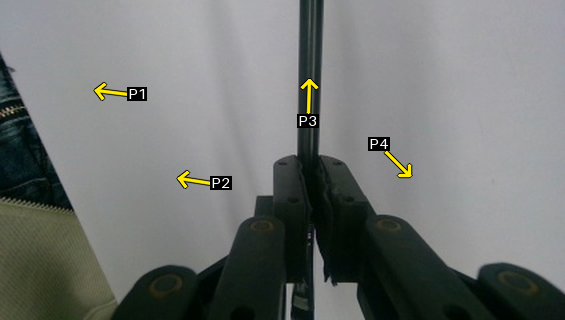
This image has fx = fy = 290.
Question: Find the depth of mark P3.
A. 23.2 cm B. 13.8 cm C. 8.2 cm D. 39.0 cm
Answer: C. 8.2 cm

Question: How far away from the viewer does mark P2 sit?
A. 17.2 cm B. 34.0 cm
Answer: A. 17.2 cm

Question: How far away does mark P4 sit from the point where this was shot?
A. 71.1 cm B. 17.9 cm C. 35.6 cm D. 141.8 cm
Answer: B. 17.9 cm

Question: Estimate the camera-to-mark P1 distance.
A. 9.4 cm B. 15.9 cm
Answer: B. 15.9 cm

